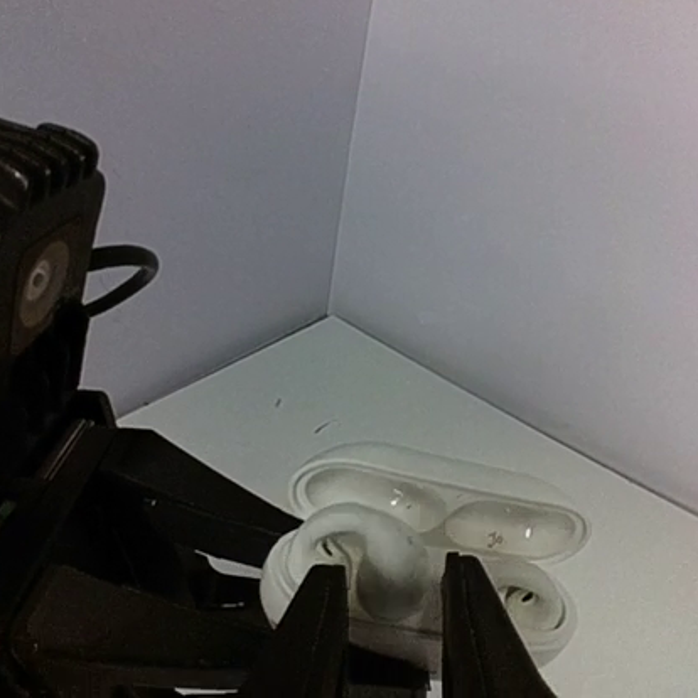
Should the operator aim the camera further right or left to push the lid near x=472, y=508 out of the frame sooner? Format: JSON
Answer: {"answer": "left"}
Which half of the frame is the better place to drop a tool that must not touch the part of the charging case near x=510, y=520, left or right? Format: JSON
Answer: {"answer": "left"}
